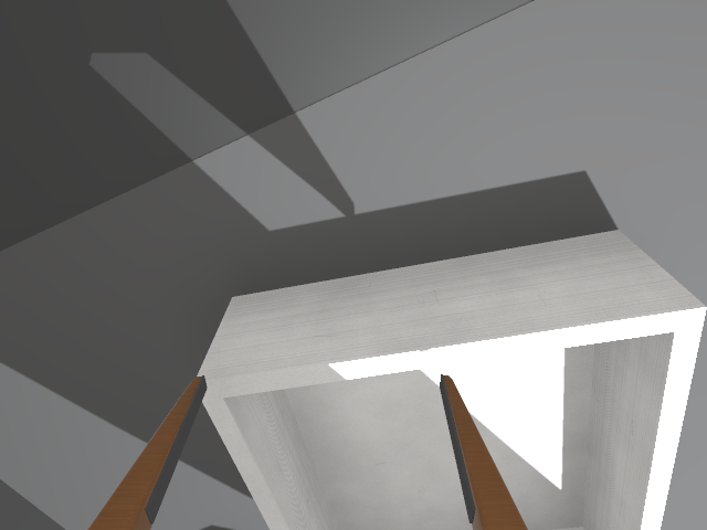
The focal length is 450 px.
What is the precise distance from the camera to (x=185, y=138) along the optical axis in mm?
161

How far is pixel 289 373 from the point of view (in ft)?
0.480

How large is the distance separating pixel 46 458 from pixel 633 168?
319 millimetres

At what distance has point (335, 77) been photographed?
15.0 centimetres

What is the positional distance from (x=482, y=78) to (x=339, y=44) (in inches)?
1.90

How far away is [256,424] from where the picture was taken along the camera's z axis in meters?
0.177

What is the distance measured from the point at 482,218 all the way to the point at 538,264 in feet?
0.088

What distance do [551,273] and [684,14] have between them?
0.089 meters

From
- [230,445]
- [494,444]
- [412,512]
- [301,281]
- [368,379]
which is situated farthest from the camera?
[412,512]

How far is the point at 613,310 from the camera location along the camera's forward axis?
0.137m

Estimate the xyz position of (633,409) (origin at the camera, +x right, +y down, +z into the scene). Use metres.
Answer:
(0.107, 0.055, 0.173)

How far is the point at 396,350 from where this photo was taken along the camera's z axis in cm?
14.3

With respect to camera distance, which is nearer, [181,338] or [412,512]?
[181,338]

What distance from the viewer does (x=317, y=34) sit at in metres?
0.144

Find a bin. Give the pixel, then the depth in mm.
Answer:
(527, 410), 221 mm

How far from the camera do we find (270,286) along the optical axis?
19.2 cm

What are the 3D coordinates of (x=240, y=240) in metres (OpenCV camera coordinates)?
(-0.045, -0.010, 0.181)

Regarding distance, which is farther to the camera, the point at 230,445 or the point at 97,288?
the point at 97,288
